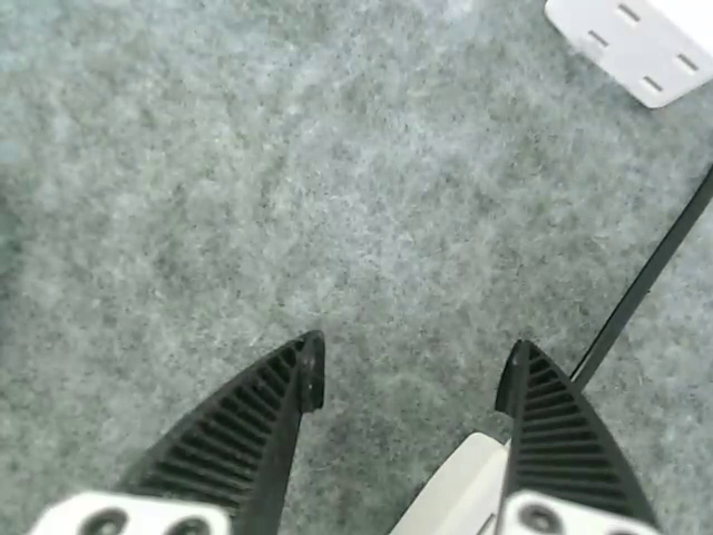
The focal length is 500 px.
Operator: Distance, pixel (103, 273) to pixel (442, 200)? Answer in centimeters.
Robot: 9.2 cm
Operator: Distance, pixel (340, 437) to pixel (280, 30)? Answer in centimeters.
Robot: 11.1 cm
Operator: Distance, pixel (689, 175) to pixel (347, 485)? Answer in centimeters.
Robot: 14.4 cm
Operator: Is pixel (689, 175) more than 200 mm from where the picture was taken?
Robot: No
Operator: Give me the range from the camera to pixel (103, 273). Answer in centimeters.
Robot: 12.5 cm
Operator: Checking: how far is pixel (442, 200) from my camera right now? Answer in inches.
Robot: 5.7 in
